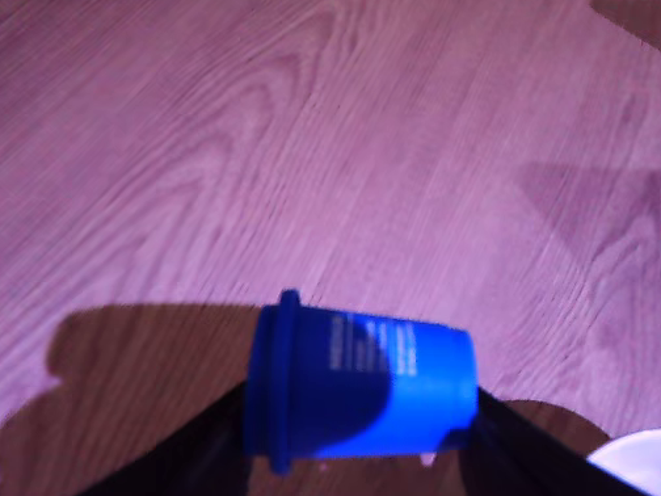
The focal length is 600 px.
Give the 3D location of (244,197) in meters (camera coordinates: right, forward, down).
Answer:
(-0.039, 0.273, -0.023)

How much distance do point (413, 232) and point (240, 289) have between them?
82 mm

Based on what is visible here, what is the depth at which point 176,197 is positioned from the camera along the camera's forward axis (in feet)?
0.885

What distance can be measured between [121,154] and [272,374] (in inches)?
8.39

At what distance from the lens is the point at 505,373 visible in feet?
0.795

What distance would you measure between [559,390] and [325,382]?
0.568ft

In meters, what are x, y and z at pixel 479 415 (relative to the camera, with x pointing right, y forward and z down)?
(0.027, 0.108, 0.030)

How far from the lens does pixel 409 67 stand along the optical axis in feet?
1.067

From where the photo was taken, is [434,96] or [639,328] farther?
[434,96]

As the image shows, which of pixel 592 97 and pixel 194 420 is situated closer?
pixel 194 420

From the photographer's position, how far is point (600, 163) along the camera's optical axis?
30.3cm

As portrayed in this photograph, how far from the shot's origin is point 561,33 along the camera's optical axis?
1.150ft

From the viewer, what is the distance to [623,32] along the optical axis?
0.356 meters

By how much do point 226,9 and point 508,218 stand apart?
0.193m

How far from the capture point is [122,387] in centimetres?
22.4

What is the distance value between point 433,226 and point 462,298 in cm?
3.7

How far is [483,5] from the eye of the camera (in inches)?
14.04

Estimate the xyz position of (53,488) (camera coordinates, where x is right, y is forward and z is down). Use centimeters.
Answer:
(-9.6, 20.5, 8.4)

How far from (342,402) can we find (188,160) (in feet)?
0.674

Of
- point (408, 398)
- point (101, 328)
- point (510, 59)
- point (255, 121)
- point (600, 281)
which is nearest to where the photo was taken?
point (408, 398)

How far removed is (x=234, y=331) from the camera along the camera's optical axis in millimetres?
240

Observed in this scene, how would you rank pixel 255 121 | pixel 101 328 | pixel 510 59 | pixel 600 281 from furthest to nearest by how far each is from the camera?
pixel 510 59 > pixel 255 121 > pixel 600 281 > pixel 101 328

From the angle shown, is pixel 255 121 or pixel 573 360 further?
pixel 255 121
